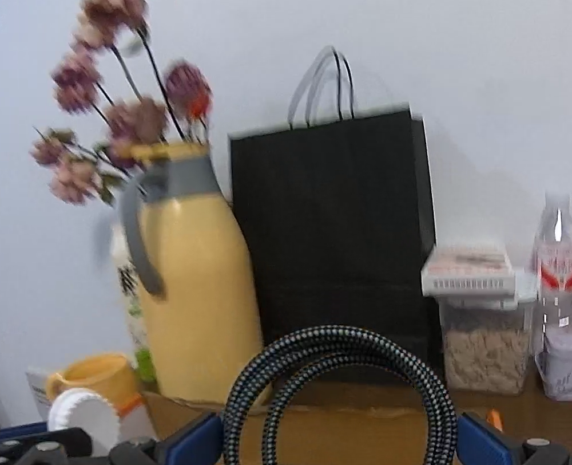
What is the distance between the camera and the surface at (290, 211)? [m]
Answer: 0.533 metres
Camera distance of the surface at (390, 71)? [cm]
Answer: 55.0 centimetres
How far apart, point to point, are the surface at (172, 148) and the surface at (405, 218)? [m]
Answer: 0.263 metres
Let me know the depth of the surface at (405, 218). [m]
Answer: 0.452 metres
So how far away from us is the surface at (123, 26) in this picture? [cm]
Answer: 40.7 centimetres
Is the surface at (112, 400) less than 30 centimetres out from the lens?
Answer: no
